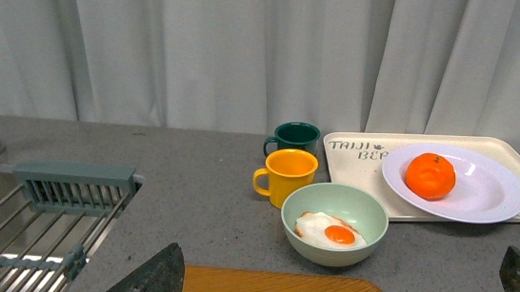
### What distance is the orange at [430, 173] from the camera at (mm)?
582

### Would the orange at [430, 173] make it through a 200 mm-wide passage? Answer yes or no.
yes

